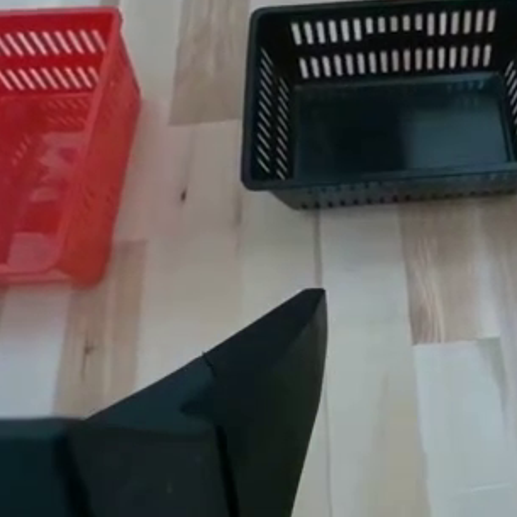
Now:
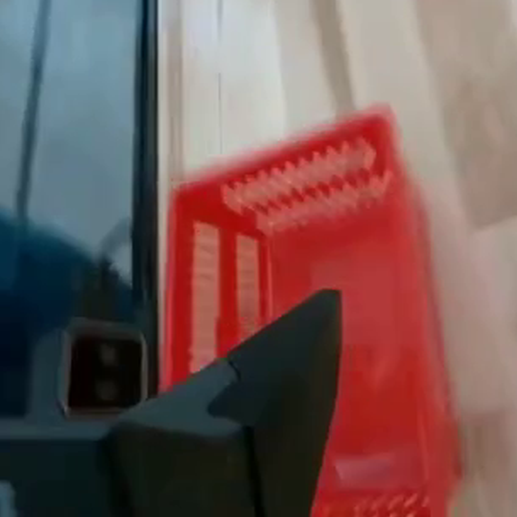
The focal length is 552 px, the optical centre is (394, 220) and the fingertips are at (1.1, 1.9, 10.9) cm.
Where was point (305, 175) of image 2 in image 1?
[45, 44]
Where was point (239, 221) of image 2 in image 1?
out of view
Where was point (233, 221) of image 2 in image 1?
out of view
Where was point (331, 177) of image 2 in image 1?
[67, 53]
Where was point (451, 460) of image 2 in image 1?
[98, 266]
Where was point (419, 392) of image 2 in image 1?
[69, 210]
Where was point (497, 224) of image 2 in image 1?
[188, 125]
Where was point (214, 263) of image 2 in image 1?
out of view
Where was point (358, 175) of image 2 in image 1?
[90, 58]
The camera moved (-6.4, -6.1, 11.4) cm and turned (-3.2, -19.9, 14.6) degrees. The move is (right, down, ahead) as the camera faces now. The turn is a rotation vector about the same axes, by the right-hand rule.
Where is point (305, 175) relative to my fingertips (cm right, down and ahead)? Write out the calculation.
Same point in image 1: (45, 44)
Lens distortion: small
With the camera's turn undone = (45, 44) rotated by (3.2, 19.9, -14.6) degrees = (238, 98)
Parallax in y = 98 - 175 = -77 px
Pixels from centre = 98 - 220 = -122 px
Depth = (focal length * move down - pixels from centre * move ahead) / parallax = (552 * (-6.1) - (-122) * 11.4) / (-77) = (-3367.2 - (-1390.8)) / (-77) = -1976.4 / (-77) = 25.7 cm
Right of the camera = (x - centre x) * depth / focal length = (305 - 394) * 25.7 / 552 = -4.1 cm
Down from the camera = (y - centre y) * depth / focal length = (175 - 220) * 25.7 / 552 = -2.1 cm
Offset = (right, down, depth) - fingertips = (-4.1, -2.1, 25.7) - (1.1, 1.9, 10.9) = (-5.2, -4.0, 14.8) cm
Is that point where the fingertips would close? no
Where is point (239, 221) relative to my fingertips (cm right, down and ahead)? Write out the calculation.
Same point in image 1: out of view, so can't triangulate
Estimated depth ~ 27.0 cm
Right of the camera = (x - centre x) * depth / focal length = (239 - 394) * 27.0 / 552 = -7.6 cm
Down from the camera = (y - centre y) * depth / focal length = (221 - 220) * 27.0 / 552 = 0.0 cm
Offset = (right, down, depth) - fingertips = (-7.6, 0.0, 27.0) - (1.1, 1.9, 10.9) = (-8.7, -1.9, 16.1) cm
Is that point where the fingertips would close? no
